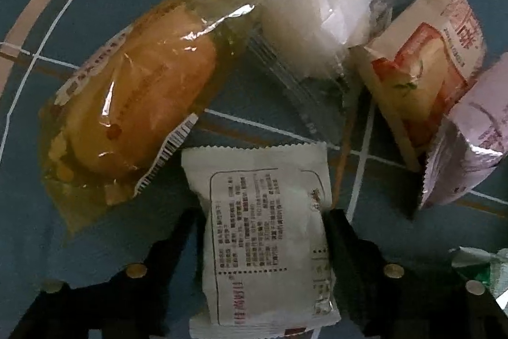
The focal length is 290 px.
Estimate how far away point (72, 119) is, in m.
0.08
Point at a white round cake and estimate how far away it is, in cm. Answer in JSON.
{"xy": [314, 25], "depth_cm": 10.8}
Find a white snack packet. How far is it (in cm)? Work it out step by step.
Position in the image: (263, 237)
Endpoints: (202, 244), (326, 238)
Apparent span = √((326 − 202)² + (244 − 238)²) = 124 px
Actual span ≈ 4.5 cm
Depth = focal length × actual span / apparent span = 290 × 4.5 / 124 = 10.5 cm
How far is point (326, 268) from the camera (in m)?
0.10
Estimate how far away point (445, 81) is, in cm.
10.3
